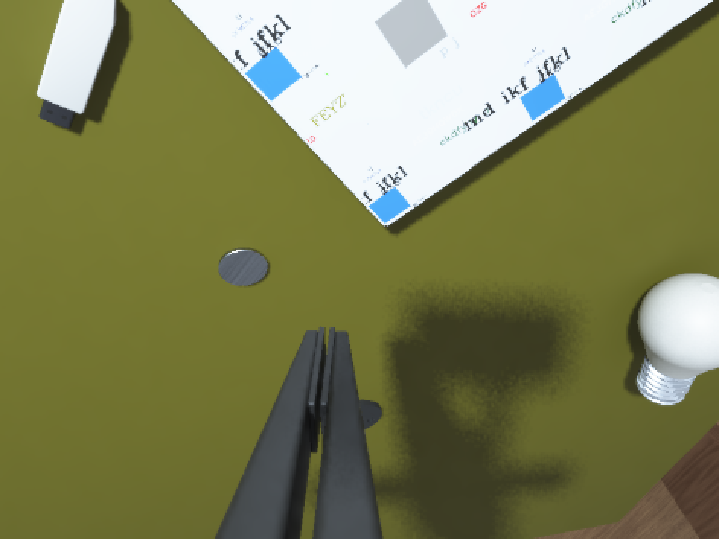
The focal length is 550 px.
dist the bulb located at (689, 332) to the coin located at (242, 267), in cm?

19.9

distance from camera to the bulb located at (689, 332), in cm?

24.5

What's the camera depth reading for the plug located at (76, 52), in cm?

14.3

Check if point (540, 154) is closer to camera than point (174, 162).

nope

Can you tell me whether point (0, 526) or the coin located at (242, 267) is closer to the camera?

coin located at (242, 267)

